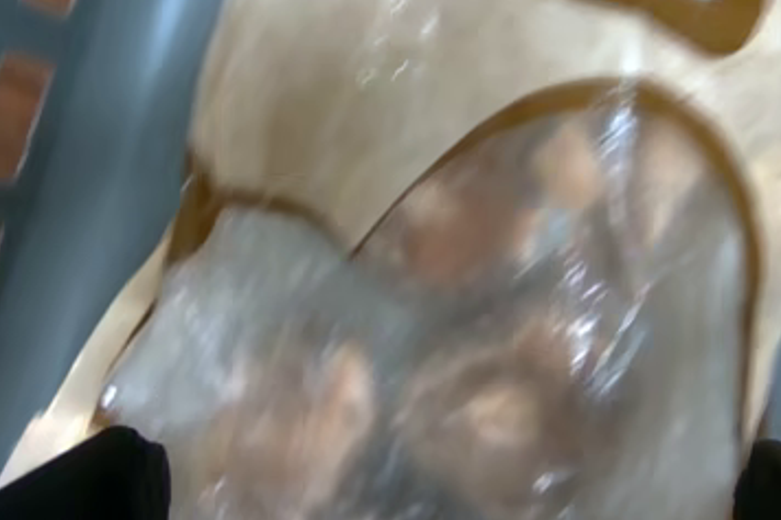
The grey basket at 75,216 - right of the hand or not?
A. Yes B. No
B
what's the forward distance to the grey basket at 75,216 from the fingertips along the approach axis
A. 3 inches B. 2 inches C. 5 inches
A
